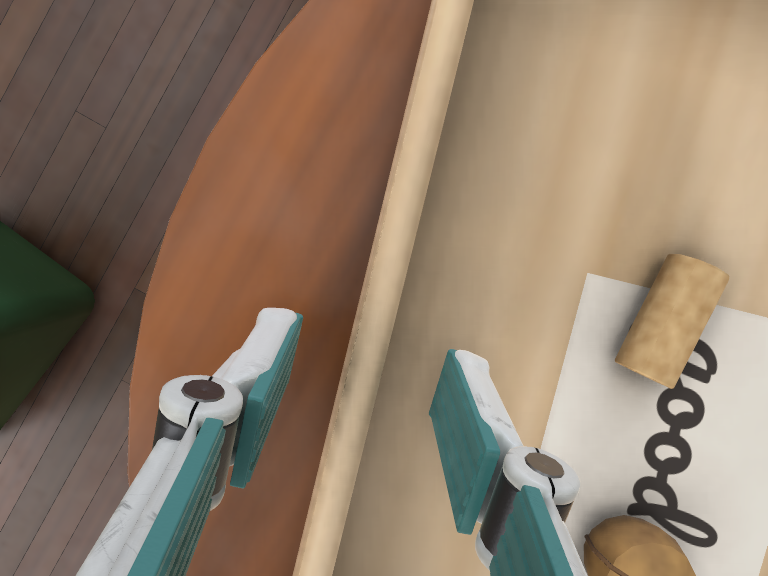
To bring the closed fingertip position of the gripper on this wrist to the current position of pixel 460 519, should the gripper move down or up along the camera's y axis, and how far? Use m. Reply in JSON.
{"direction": "down", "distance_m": 0.025}

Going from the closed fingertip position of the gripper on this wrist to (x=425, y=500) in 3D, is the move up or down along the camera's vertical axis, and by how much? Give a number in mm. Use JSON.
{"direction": "down", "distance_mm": 50}

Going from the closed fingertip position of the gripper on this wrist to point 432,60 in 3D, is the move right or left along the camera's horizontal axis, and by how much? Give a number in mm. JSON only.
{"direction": "right", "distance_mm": 19}

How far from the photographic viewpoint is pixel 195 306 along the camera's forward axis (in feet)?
0.714

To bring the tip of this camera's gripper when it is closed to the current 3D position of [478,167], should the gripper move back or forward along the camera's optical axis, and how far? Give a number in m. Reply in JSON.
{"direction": "forward", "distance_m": 0.040}

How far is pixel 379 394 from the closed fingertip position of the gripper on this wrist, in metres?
0.046

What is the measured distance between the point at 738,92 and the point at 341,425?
0.617ft

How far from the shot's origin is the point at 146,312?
217 mm

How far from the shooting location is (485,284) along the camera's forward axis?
0.701 ft

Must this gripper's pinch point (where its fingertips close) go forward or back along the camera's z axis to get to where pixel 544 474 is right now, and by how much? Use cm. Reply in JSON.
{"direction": "back", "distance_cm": 4.6}

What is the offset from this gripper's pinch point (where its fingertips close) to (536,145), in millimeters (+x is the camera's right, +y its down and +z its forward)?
(61, -82, 41)

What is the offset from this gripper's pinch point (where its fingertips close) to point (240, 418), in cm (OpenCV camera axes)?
(-2.9, 0.1, -3.3)

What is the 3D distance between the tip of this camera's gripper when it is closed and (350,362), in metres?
0.012

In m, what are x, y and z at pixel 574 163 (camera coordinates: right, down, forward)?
(0.070, -0.046, 0.212)

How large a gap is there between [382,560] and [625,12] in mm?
222

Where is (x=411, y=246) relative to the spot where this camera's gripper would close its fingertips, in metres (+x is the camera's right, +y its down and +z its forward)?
(0.013, -0.043, 0.003)

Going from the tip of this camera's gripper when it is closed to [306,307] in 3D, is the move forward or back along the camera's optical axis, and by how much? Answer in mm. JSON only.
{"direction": "forward", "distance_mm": 50}

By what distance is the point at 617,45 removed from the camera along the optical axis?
21.0cm

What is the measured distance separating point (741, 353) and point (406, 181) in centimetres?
15.2

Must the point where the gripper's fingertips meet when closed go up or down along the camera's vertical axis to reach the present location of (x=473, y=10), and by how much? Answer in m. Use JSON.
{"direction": "up", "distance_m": 0.129}
